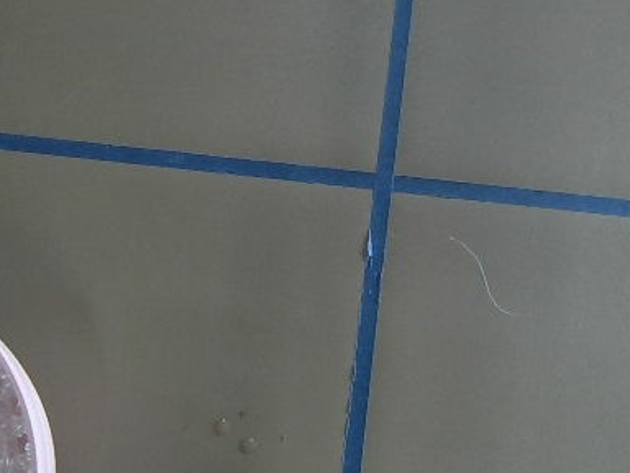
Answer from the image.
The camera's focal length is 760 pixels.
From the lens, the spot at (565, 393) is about 40.9 centimetres away.
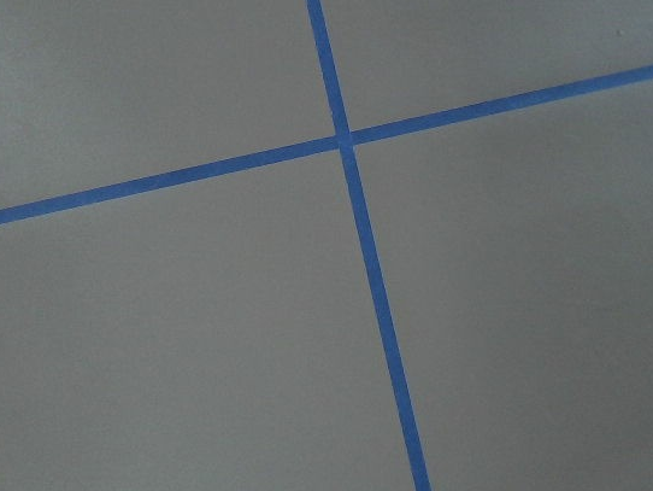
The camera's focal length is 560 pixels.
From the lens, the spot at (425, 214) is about 38.8 centimetres away.
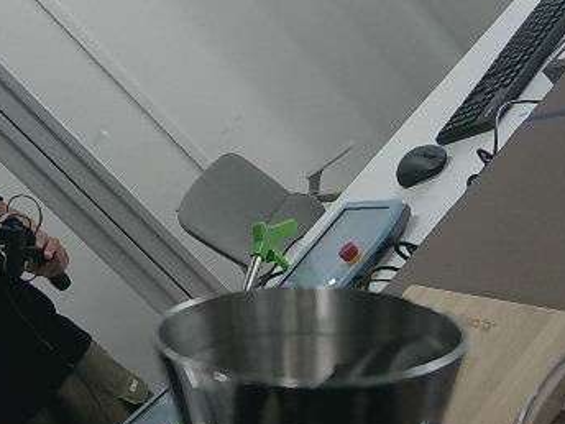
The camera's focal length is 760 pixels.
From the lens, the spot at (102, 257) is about 68.3 centimetres away.
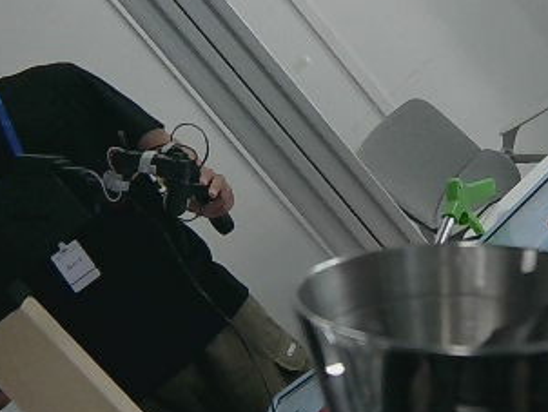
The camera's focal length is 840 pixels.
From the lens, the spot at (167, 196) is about 127.9 centimetres away.
